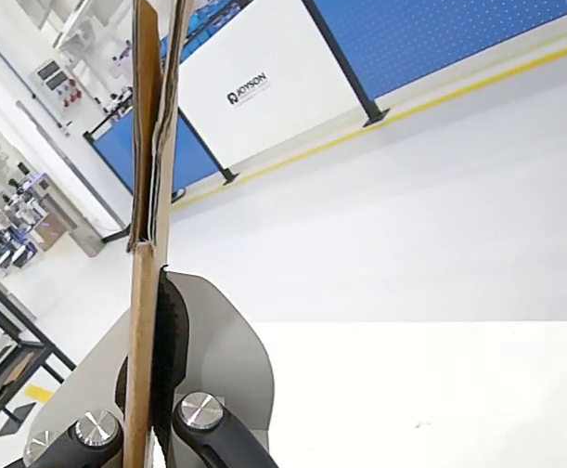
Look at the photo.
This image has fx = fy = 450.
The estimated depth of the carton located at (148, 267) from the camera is 0.09 m.
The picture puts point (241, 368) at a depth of 0.10 m.
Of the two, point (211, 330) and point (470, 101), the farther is point (470, 101).
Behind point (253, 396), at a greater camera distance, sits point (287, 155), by 3.61 m.
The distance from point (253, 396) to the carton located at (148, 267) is 0.04 m.
